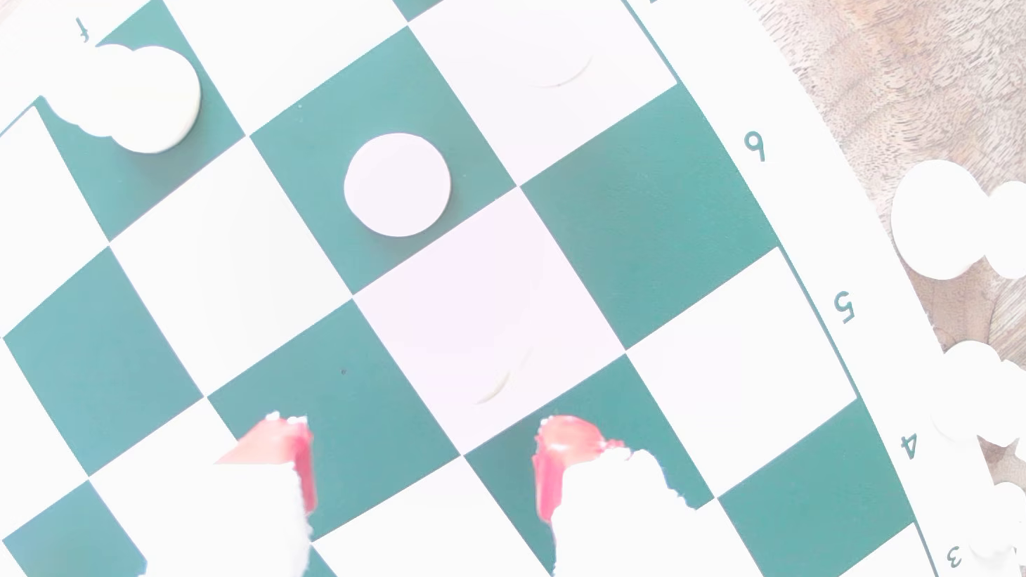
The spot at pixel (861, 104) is 0 centimetres above the table.
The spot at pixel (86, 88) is 4 centimetres above the table.
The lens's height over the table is 17 centimetres.
